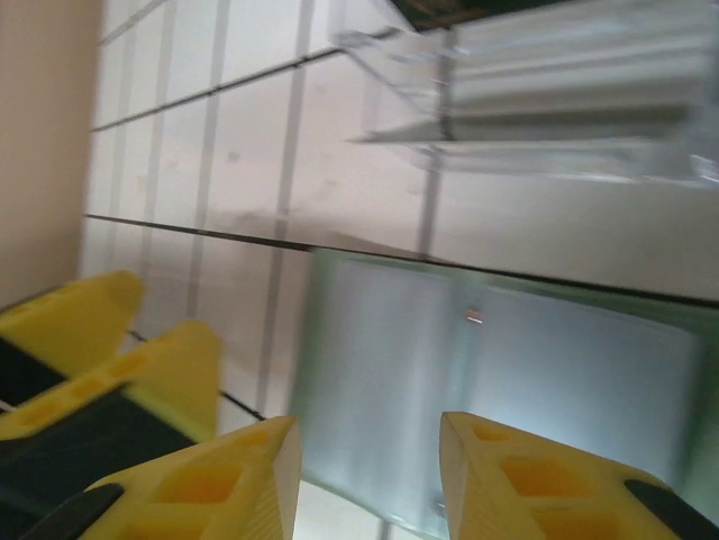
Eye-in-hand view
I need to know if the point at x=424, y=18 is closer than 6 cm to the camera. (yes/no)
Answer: No.
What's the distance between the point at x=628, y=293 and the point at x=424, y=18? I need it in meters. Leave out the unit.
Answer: 0.106
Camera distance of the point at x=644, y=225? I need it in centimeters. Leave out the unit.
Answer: 12.5
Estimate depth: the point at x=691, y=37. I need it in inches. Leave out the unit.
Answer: 4.7
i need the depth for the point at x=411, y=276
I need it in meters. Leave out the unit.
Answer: 0.180
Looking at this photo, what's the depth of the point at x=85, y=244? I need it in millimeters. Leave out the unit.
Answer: 526
